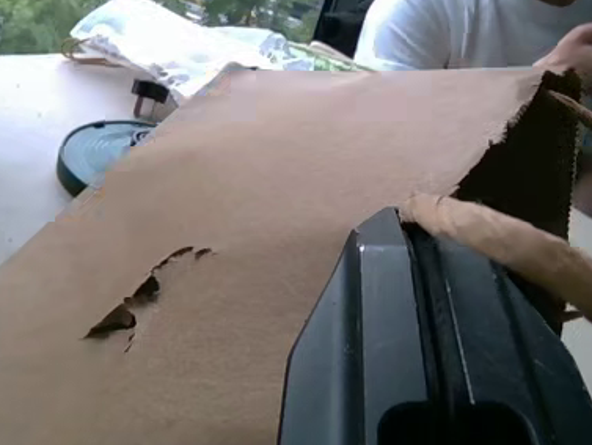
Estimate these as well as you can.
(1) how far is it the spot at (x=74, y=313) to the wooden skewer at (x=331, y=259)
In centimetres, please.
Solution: not in view
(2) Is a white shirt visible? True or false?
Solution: true
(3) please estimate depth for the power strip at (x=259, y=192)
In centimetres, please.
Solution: not in the image
